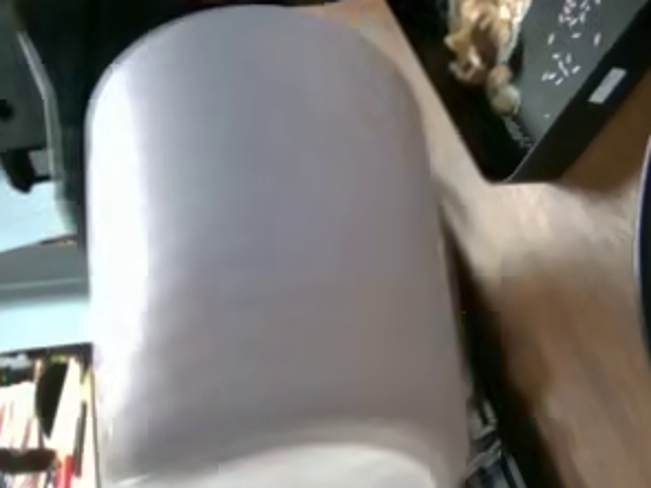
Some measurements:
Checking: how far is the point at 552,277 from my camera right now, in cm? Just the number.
44.4
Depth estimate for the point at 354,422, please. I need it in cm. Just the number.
9.8
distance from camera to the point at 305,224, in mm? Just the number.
112
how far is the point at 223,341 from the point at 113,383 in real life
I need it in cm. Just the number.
1.8
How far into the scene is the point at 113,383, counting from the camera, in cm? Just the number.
10.5
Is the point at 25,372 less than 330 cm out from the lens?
yes
